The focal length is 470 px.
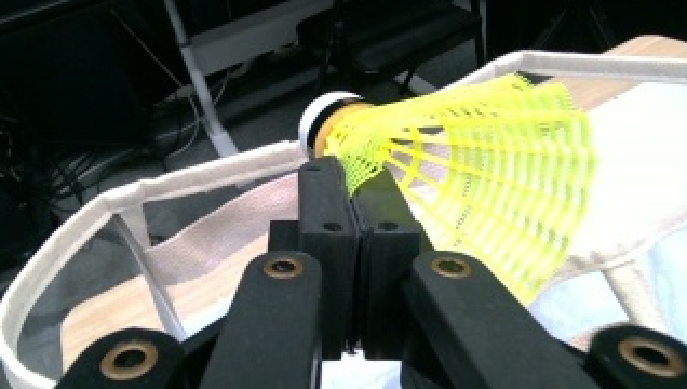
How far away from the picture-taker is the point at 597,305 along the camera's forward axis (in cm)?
34.8

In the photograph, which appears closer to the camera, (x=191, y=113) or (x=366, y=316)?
(x=366, y=316)

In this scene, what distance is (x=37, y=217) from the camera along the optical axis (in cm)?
144.9

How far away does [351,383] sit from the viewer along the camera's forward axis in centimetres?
32.1

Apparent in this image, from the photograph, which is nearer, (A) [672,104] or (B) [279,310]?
(B) [279,310]

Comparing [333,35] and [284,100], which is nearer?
[333,35]

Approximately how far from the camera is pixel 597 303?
349mm

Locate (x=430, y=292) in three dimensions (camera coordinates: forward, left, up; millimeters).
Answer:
(70, -13, -14)

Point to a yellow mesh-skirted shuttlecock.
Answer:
[467,169]

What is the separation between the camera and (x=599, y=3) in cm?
141.9

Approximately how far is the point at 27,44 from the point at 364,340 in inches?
68.96

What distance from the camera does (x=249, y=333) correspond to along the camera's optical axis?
60 mm

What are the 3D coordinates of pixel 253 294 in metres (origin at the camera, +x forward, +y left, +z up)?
(0.068, 0.013, -0.015)

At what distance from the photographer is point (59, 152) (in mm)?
1794

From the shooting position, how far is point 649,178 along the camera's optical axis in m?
0.43

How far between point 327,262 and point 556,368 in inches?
1.59

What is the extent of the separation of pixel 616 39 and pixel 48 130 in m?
1.92

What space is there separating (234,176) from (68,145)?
6.002ft
